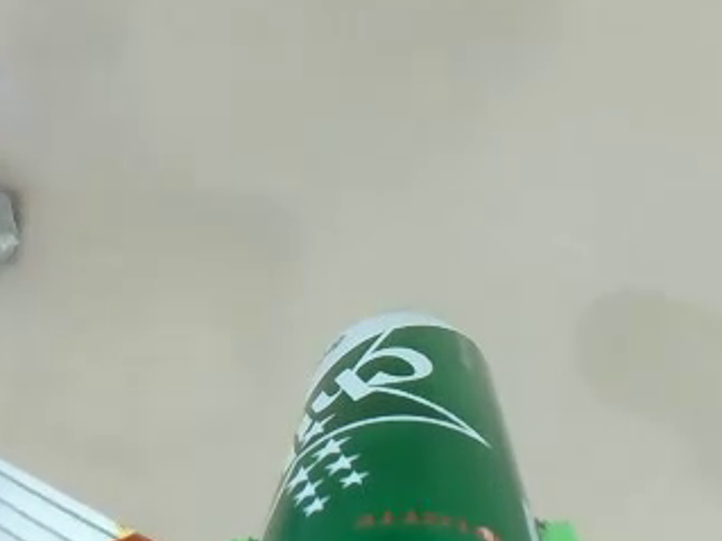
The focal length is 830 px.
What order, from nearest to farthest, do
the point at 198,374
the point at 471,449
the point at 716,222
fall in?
the point at 471,449
the point at 716,222
the point at 198,374

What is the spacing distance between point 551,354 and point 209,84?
0.237 metres

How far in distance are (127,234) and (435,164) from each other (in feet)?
0.672

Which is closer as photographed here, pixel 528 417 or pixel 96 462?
pixel 528 417

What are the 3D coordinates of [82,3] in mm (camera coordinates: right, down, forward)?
(-175, -172, 488)

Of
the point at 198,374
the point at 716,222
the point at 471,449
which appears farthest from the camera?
the point at 198,374

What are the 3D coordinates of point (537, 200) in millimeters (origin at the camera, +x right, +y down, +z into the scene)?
(79, -32, 365)

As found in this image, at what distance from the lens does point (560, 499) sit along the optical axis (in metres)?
0.367

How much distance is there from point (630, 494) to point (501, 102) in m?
0.187

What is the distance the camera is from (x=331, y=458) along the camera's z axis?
0.390ft

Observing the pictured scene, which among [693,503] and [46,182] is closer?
[693,503]

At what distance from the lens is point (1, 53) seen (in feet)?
1.715

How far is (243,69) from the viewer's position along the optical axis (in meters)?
0.437

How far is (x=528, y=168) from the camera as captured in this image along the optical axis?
36.6 centimetres

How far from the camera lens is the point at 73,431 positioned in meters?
0.525

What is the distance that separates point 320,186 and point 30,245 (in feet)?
0.755

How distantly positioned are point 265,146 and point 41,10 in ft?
0.672

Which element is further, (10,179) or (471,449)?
(10,179)

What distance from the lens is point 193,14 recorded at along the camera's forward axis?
0.451 meters

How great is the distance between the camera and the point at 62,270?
0.518m

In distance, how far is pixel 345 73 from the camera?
40.8cm

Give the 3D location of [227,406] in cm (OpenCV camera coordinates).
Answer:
(-7.6, 7.7, 46.0)

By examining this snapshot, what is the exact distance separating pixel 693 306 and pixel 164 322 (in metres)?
0.298
